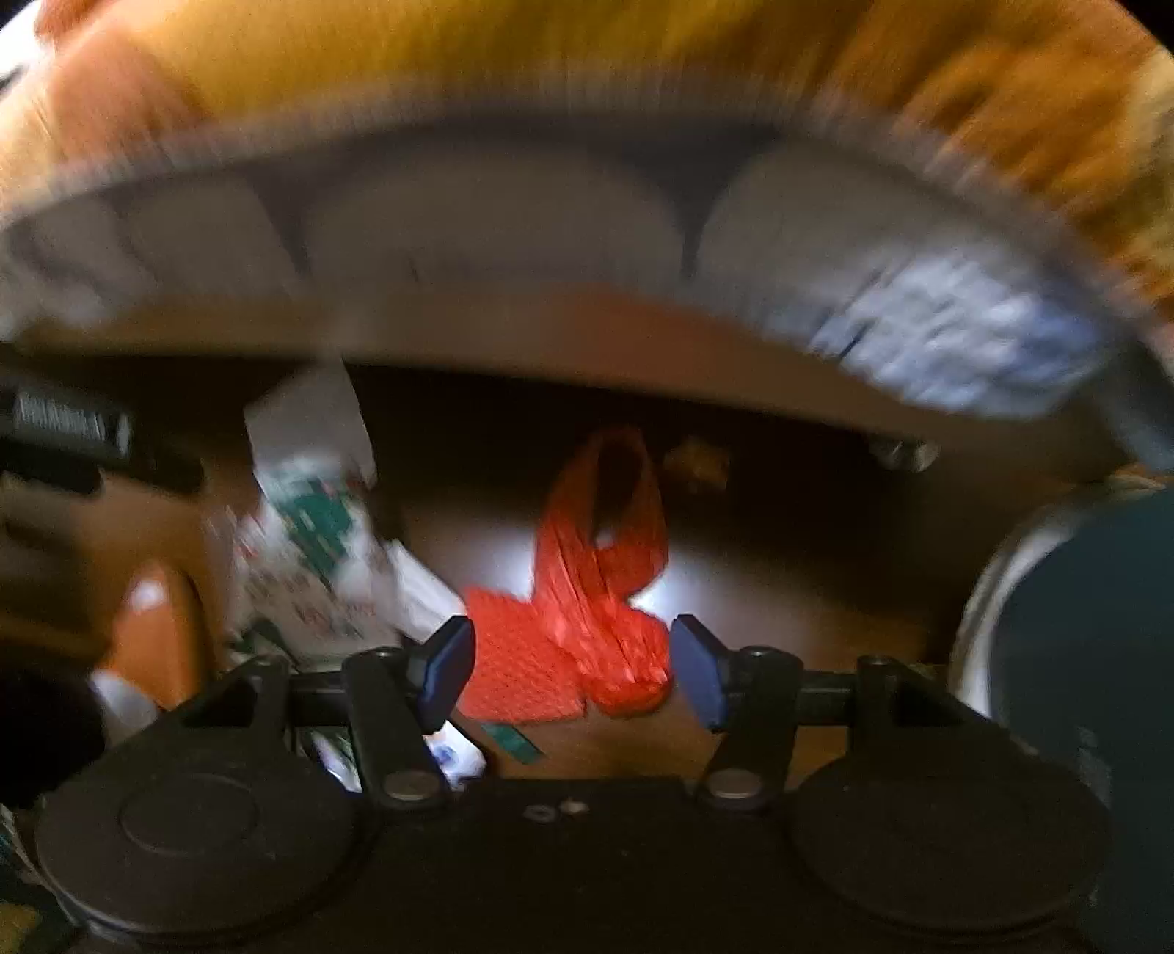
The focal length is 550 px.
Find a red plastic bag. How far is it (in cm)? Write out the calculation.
Pixel: (556, 650)
Edge pixels: (560, 475), (565, 717)
Size in pixels = sqrt((565 - 560)**2 + (717 - 475)**2) = 242 px
True size ~ 17.0 cm
Distance from the camera = focal length * true size / size in pixels = 550 * 17.0 / 242 = 38.6 cm
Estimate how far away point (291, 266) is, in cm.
18.0
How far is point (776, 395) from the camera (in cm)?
21.7
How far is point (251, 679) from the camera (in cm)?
7.6
